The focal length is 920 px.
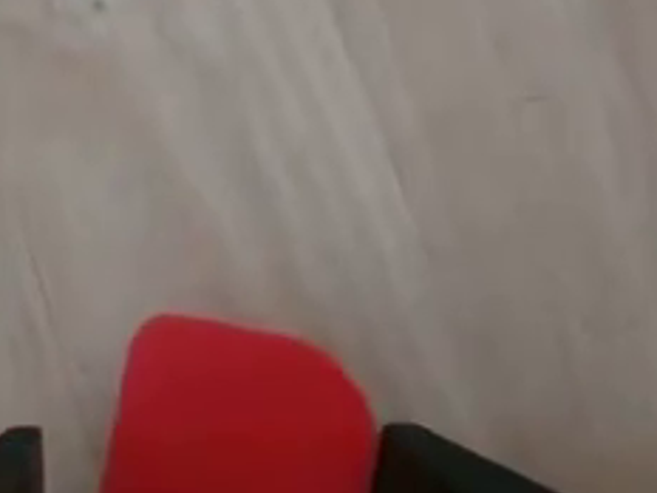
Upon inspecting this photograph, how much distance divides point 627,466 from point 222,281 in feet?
0.151

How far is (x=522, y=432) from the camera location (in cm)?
10.2

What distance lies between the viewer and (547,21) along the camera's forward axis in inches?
4.17

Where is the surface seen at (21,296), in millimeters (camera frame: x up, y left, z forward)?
(-6, 35, 101)

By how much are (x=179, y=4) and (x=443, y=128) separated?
3.2 centimetres

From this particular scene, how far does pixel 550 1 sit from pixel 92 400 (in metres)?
0.066

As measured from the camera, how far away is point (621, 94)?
106mm

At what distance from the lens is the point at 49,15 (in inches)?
4.06

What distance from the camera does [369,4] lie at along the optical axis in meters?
0.105

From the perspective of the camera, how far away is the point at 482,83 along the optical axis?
0.105m

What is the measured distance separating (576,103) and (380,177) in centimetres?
2.1

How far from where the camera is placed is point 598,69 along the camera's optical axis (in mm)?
106

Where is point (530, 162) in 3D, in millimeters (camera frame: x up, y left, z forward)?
(9, -20, 105)

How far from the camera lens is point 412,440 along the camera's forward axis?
0.101 m

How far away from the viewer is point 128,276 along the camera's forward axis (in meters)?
0.101

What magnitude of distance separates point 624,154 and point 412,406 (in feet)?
0.112

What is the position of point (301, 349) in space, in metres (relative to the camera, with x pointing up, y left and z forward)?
(-0.011, 0.003, 0.102)

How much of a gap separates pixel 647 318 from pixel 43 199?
66mm
